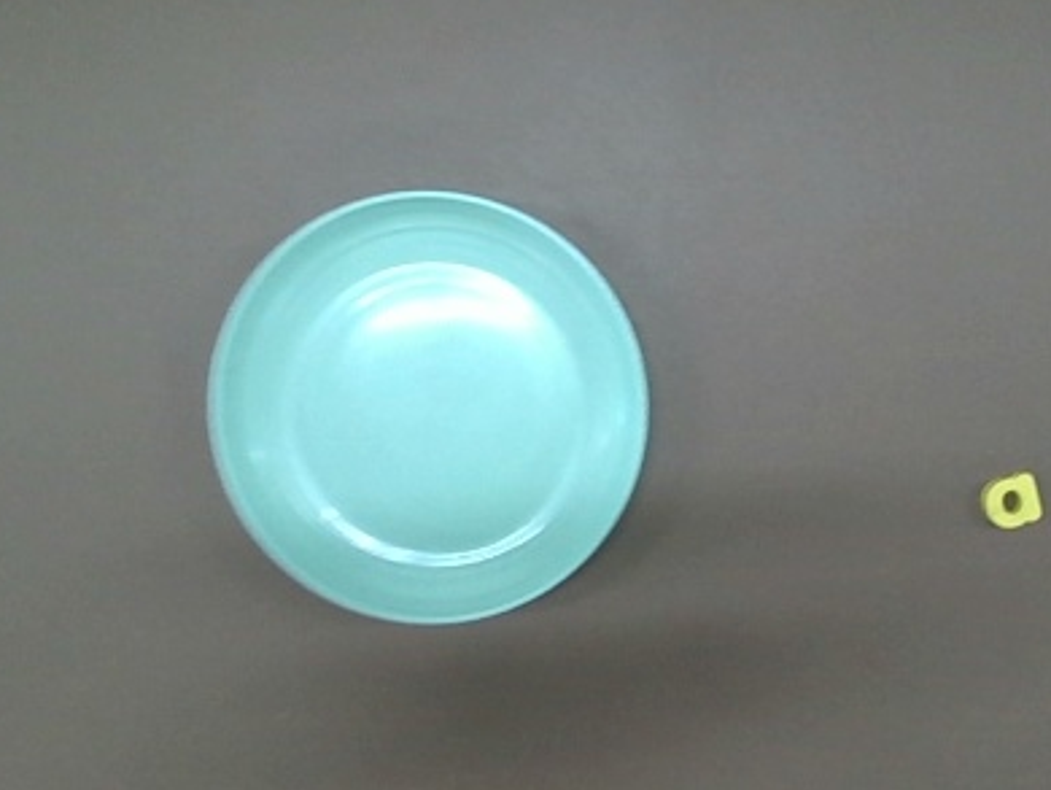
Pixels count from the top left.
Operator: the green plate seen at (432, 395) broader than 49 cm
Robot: no
